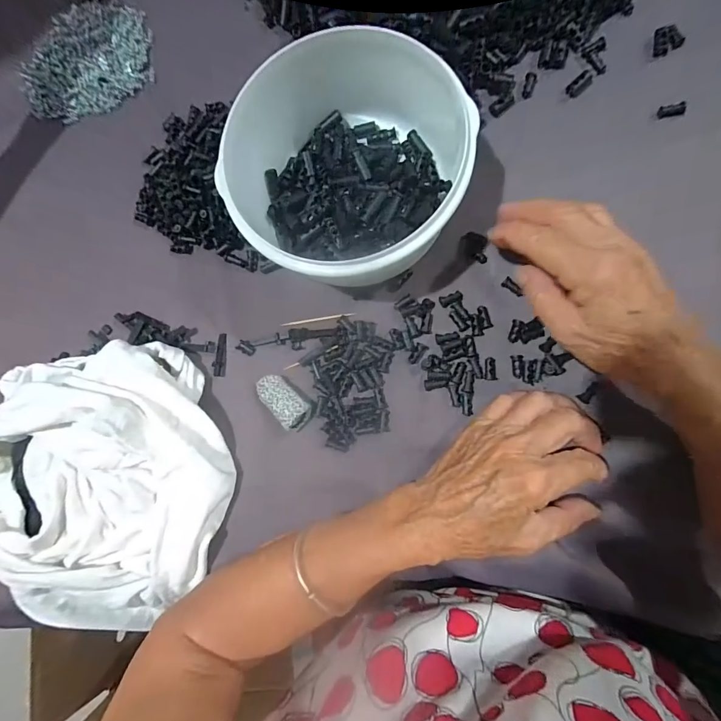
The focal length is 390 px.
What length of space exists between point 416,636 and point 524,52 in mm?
436

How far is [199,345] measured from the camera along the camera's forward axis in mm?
329

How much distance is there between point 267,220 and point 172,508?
230 mm

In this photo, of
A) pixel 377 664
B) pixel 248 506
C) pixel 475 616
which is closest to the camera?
pixel 377 664

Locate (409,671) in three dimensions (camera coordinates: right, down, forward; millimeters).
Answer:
(30, 190, 241)

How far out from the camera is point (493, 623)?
278 mm

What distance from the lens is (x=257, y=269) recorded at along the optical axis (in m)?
0.33

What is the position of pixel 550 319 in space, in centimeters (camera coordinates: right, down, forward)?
(11.7, -2.5, 24.3)

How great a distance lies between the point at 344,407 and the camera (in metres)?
0.30

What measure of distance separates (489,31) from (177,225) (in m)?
0.29

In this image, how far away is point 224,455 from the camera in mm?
309

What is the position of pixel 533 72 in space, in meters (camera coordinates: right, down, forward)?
(0.137, -0.228, 0.312)

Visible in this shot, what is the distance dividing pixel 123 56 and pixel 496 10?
0.32m

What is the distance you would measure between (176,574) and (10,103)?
50.7 centimetres

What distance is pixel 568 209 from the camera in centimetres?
24.4

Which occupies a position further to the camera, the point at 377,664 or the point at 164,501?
the point at 164,501

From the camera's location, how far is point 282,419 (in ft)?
0.98

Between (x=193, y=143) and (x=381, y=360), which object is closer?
(x=381, y=360)

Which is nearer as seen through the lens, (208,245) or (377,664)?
(377,664)

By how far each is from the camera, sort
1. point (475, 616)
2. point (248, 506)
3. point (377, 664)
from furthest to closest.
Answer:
point (248, 506) > point (475, 616) > point (377, 664)

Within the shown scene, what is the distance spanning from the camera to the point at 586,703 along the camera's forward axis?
0.21 meters

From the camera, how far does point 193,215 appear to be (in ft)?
1.08

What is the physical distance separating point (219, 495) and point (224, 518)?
0.094ft
